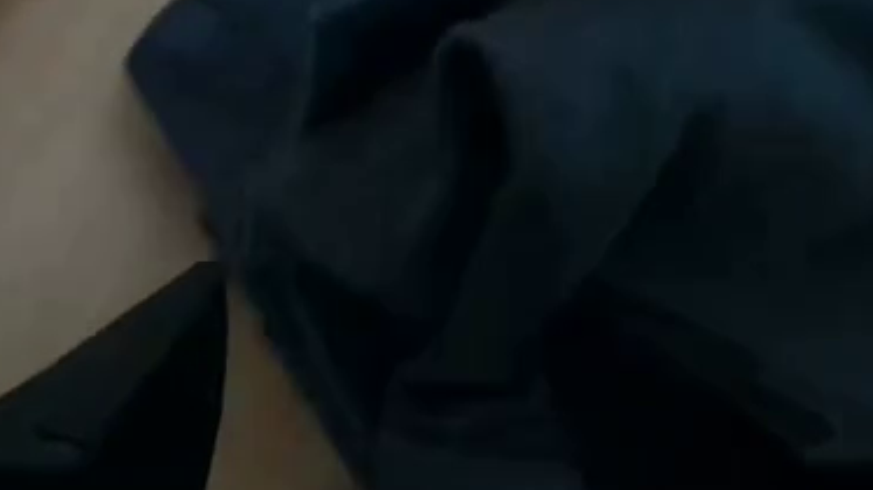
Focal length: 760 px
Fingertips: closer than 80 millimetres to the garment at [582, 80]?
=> yes
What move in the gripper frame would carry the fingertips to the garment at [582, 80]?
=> 29 millimetres right, 28 millimetres up, 16 millimetres forward
